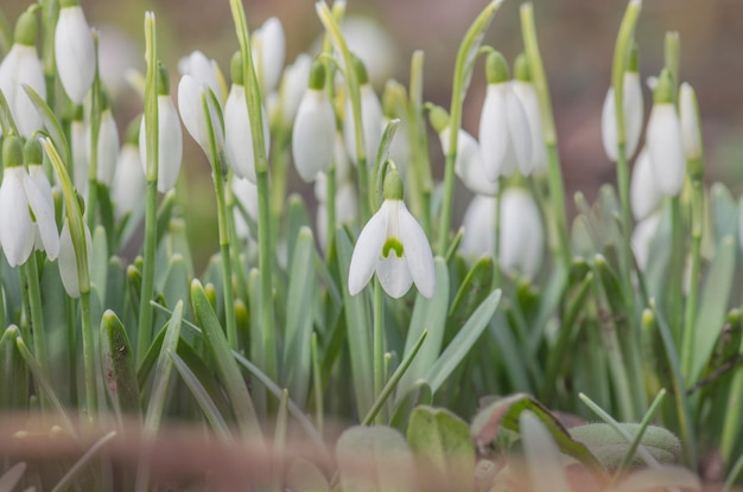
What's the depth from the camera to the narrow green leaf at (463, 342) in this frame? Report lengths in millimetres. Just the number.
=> 341
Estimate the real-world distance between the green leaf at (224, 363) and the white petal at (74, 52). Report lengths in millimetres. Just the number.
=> 74
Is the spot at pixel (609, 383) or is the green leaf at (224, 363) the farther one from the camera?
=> spot at pixel (609, 383)
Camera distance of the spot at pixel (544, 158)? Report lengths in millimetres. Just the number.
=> 416
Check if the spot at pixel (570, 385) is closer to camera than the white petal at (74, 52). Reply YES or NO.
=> NO
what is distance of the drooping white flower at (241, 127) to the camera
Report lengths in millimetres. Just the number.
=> 338
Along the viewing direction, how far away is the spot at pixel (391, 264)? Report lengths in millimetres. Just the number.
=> 313
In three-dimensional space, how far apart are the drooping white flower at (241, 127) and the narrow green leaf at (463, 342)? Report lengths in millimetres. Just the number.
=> 65
